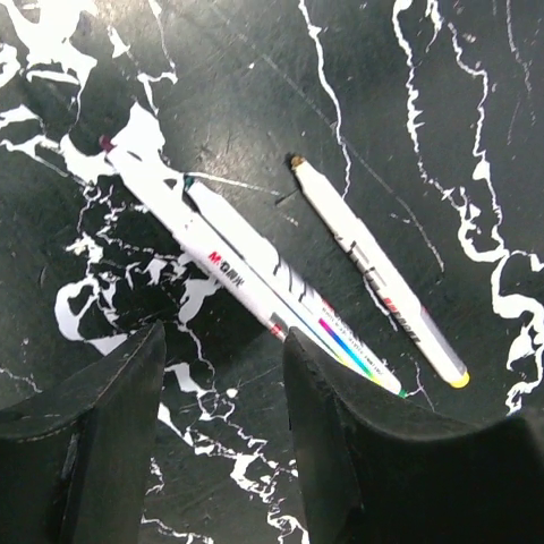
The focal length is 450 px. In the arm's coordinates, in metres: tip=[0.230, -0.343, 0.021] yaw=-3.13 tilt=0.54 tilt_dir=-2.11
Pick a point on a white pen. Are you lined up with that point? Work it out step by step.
White pen: at (351, 232)
Going straight down, the gripper lands at: (216, 322)
Error right in the image ≈ 0.044 m
Error up in the image ≈ 0.031 m
Image right, in the arm's axes = (cos(yaw), sin(yaw)) = (cos(-3.13), sin(-3.13)) = (-1.000, -0.012)
Image up, in the arm's axes = (-sin(yaw), cos(yaw)) = (0.012, -1.000)
Move = error right × image right + error up × image up = 0.044 × (-1.000, -0.012) + 0.031 × (0.012, -1.000) = (-0.044, -0.032) m
New position = tip + move = (0.230, -0.343) + (-0.044, -0.032) = (0.186, -0.375) m
Distance to move = √((-0.044)² + (-0.032)²) = 0.054 m
Lined up (within 0.02 m)? 0.054 ≥ 0.02, so no
